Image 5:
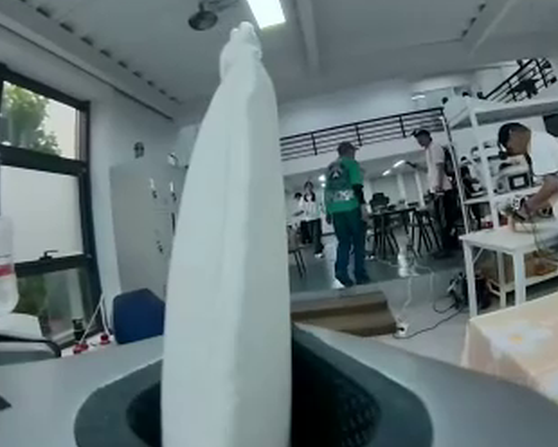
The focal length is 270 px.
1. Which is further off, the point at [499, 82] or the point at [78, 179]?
point at [499, 82]
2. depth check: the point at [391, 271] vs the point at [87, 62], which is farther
point at [391, 271]
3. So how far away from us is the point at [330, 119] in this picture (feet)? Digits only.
16.6
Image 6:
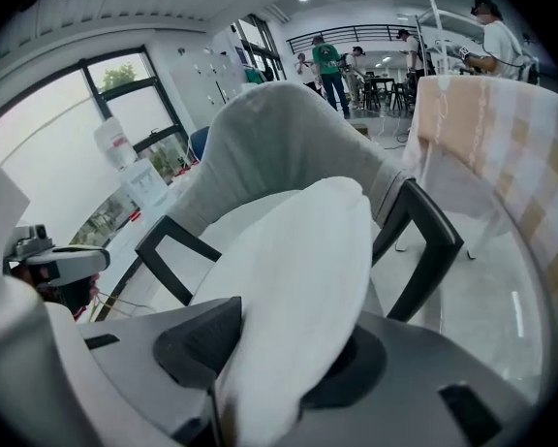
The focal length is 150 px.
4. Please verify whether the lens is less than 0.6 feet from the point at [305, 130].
no
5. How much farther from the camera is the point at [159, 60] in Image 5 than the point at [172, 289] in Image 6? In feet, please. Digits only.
6.1
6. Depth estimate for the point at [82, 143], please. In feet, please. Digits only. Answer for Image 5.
6.6
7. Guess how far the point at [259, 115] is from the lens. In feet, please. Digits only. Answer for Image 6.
1.0
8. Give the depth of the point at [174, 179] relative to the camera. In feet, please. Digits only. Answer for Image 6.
4.7
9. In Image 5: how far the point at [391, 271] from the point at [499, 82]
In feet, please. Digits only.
11.3
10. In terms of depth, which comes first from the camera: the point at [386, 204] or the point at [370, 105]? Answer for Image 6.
point at [386, 204]
